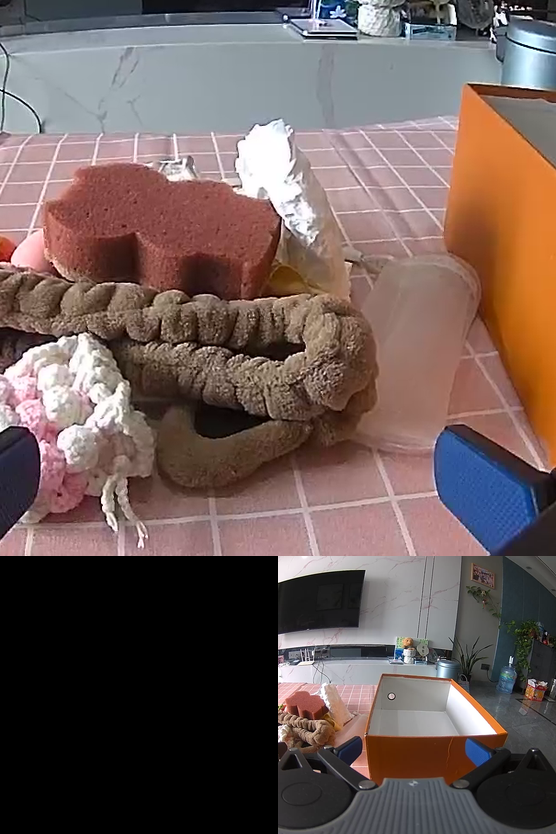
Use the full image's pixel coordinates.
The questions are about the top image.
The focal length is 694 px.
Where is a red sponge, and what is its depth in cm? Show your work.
Location: (163, 233)
Edges: (42, 213), (278, 244)
Span in pixels = √((278 - 42)² + (244 - 213)²) = 238 px
True span ≈ 12.3 cm
Depth = focal length · true span / span in pixels = 694 · 12.3 / 238 = 35.9 cm
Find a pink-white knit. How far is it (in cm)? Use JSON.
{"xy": [57, 422], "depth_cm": 28.0}
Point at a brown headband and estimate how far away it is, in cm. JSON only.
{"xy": [177, 339], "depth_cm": 31.7}
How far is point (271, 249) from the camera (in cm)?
33.9
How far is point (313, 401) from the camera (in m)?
0.291
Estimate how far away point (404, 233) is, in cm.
50.9
